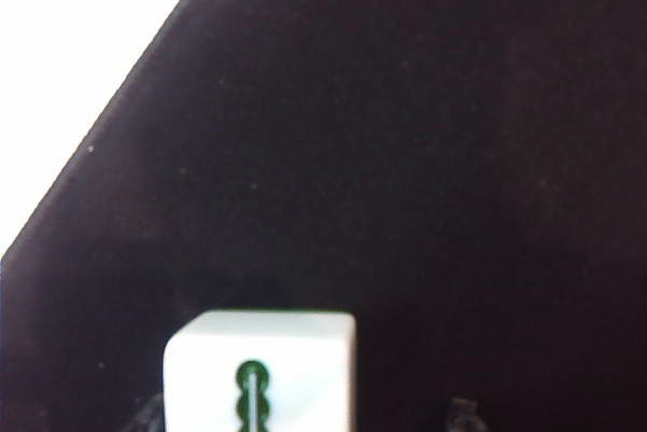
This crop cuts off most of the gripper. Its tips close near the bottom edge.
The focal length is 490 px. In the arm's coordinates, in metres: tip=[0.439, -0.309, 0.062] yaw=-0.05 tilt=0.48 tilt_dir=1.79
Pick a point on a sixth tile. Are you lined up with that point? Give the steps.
Sixth tile: at (259, 400)
Spot straight below the gripper: (305, 423)
Offset right in the image: about -0.005 m
Offset up in the image: about 0.007 m
Image right, in the arm's axes = (cos(yaw), sin(yaw)) = (cos(-0.05), sin(-0.05)) = (0.999, -0.050)
Image up, in the arm's axes = (-sin(yaw), cos(yaw)) = (0.050, 0.999)
Move = offset right * image right + offset up * image up = -0.005 * (0.999, -0.050) + 0.007 * (0.050, 0.999) = (-0.005, 0.007) m
Target = tip + move = (0.439, -0.309) + (-0.005, 0.007) = (0.434, -0.302) m
Distance to move = sqrt((-0.005)^2 + 0.007^2) = 0.009 m
Lined up (within 0.02 m)? 0.009 < 0.02, so yes
